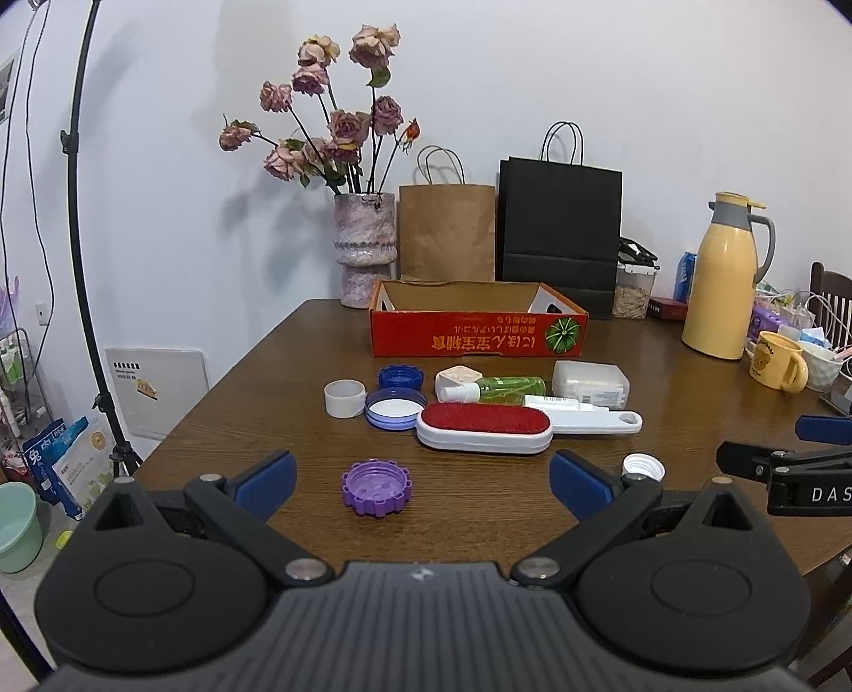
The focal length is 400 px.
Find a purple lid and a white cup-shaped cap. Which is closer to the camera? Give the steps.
Purple lid: at (376, 488), depth ≈ 29.1 cm
White cup-shaped cap: at (345, 396), depth ≈ 43.9 cm
Comparison: 29.1 < 43.9
Closer: purple lid
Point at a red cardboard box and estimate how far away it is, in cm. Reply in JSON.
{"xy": [479, 332], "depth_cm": 56.9}
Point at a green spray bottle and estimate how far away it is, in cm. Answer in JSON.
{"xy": [495, 388], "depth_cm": 41.5}
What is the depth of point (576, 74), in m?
0.702
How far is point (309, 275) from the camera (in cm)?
91.3
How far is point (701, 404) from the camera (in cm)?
44.5
